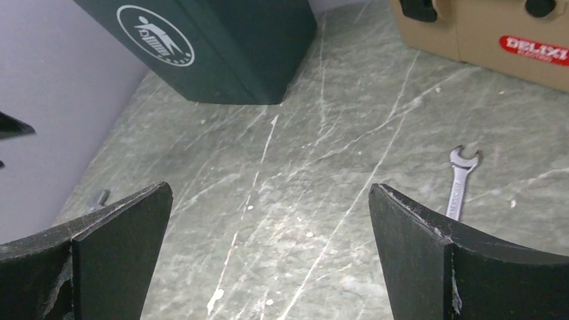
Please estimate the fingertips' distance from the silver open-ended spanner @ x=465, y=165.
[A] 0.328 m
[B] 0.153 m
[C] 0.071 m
[A]
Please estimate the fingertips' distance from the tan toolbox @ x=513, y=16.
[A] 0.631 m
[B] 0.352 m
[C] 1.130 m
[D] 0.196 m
[B]
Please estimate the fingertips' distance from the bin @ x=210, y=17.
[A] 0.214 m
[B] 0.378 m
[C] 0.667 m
[B]
